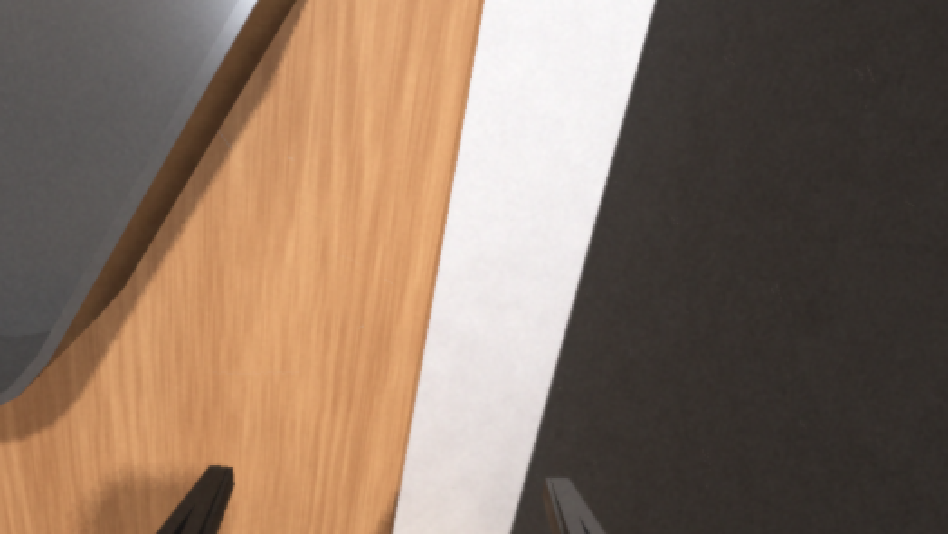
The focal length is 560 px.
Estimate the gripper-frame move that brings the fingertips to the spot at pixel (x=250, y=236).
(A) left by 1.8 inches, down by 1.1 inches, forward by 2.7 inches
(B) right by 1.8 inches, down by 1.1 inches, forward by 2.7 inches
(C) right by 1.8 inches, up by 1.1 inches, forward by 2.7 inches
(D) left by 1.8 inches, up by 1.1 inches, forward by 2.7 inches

(D)

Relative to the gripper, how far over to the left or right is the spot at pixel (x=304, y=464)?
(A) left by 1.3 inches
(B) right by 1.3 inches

(A)

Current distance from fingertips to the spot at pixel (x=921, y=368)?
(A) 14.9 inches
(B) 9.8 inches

(A)

